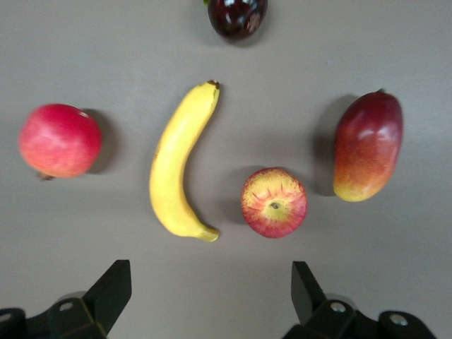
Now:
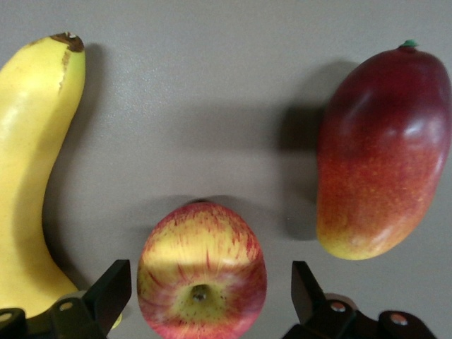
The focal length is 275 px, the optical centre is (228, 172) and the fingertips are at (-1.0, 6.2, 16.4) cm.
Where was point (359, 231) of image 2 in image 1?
[355, 182]
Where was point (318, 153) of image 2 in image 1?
[335, 142]
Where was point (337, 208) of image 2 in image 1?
[344, 171]
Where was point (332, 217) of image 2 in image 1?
[342, 176]
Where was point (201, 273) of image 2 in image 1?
[278, 193]
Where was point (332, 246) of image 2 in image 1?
[341, 192]
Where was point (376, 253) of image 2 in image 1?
[364, 196]
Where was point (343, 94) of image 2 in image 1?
[349, 113]
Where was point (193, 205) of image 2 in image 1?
[267, 168]
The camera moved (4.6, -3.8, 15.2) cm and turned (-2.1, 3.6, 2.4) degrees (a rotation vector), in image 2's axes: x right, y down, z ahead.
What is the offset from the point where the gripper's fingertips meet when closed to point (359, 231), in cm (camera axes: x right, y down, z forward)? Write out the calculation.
In image 1: (355, 182)
Lens distortion: small
With the camera's turn undone = (355, 182) rotated by (2.1, -3.6, -2.4) degrees = (335, 167)
Parallax in y = 167 - 231 = -64 px
Pixels from centre = 167 - 172 = -5 px
Depth = (focal length * move down - pixels from centre * move ahead) / parallax = (275 * (-3.8) - (-5) * 15.2) / (-64) = (-1045 - (-76)) / (-64) = -969 / (-64) = 15.1 cm
Right of the camera = (x - centre x) * depth / focal length = (359 - 228) * 15.1 / 275 = 7.2 cm
Down from the camera = (y - centre y) * depth / focal length = (231 - 172) * 15.1 / 275 = 3.2 cm
From the fingertips = (right, down, depth) - fingertips = (7.2, 3.2, 15.1) - (-1.0, 6.2, 16.4) = (8.2, -3.0, -1.3) cm
Between the fingers? no
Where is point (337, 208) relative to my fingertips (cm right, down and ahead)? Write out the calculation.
In image 1: (344, 171)
Lens distortion: small
With the camera's turn undone = (344, 171) rotated by (2.1, -3.6, -2.4) degrees = (324, 157)
Parallax in y = 157 - 208 = -51 px
Pixels from centre = 157 - 172 = -15 px
Depth = (focal length * move down - pixels from centre * move ahead) / parallax = (275 * (-3.8) - (-15) * 15.2) / (-51) = (-1045 - (-228)) / (-51) = -817 / (-51) = 16.0 cm
Right of the camera = (x - centre x) * depth / focal length = (337 - 228) * 16.0 / 275 = 6.3 cm
Down from the camera = (y - centre y) * depth / focal length = (208 - 172) * 16.0 / 275 = 2.1 cm
From the fingertips = (right, down, depth) - fingertips = (6.3, 2.1, 16.0) - (-1.0, 6.2, 16.4) = (7.3, -4.1, -0.4) cm
Between the fingers? no
